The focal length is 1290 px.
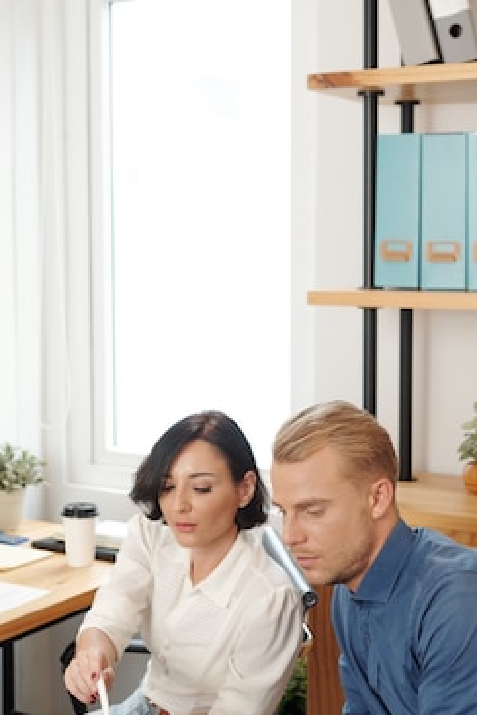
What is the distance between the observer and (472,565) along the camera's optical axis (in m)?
1.75

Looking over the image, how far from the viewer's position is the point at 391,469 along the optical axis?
72.9 inches

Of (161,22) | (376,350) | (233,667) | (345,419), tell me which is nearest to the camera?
(345,419)

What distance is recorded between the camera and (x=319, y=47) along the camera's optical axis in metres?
3.08

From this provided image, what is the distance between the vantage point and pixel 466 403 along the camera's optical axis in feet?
9.75

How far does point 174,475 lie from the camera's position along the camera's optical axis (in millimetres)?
2360

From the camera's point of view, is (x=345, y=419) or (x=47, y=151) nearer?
(x=345, y=419)

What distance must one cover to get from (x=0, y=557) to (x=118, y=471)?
67 cm

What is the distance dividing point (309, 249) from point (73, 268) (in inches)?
29.1

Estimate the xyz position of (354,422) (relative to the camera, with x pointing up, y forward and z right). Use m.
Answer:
(-0.09, 1.84, 0.17)

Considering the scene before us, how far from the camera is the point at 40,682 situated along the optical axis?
3.64 meters

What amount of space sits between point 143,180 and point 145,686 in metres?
1.57

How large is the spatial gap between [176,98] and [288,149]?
0.38 meters

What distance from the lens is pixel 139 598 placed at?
2.45 m

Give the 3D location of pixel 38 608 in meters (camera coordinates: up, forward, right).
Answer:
(-0.51, 2.60, -0.41)

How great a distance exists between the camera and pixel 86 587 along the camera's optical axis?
2767 mm

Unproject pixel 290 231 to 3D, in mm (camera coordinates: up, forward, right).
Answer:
(321, 3318, 132)

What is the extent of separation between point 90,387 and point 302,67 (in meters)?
1.06

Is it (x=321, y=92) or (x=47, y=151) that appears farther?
(x=47, y=151)

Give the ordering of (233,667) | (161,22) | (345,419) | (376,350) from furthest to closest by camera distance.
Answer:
(161,22)
(376,350)
(233,667)
(345,419)

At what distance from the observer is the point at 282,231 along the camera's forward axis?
335cm

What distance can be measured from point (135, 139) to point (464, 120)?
1.02 m

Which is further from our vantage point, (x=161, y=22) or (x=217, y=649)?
(x=161, y=22)
